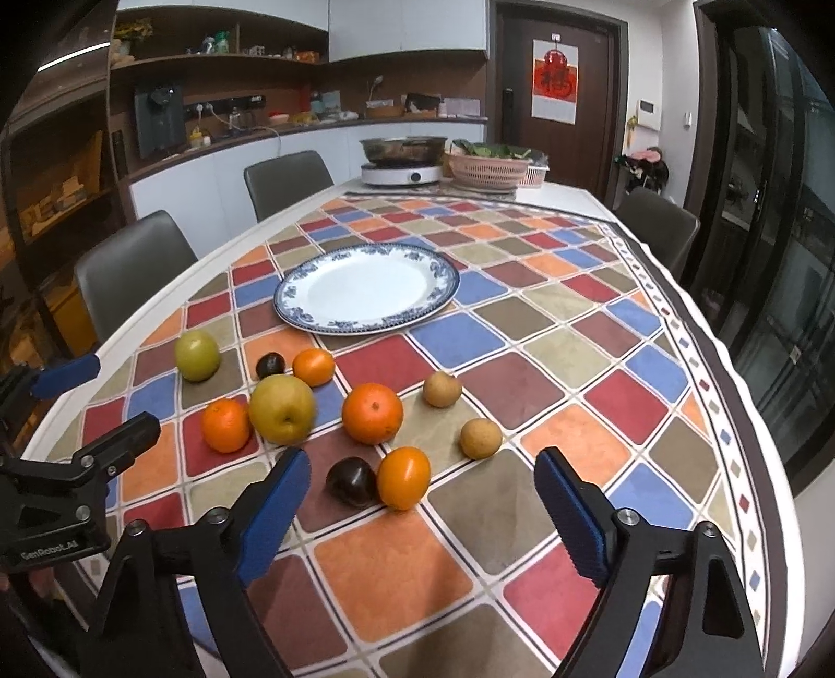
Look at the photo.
Input: Would sliding the larger orange located at (372, 408) leftward in the image start closing the horizontal gap to the small orange located at (224, 422)?
Output: yes
Input: Consider two statements: the small orange located at (224, 422) is to the right of the larger orange located at (372, 408), and the small orange located at (224, 422) is to the left of the larger orange located at (372, 408). Which statement holds, the first claim or the second claim?
Output: the second claim
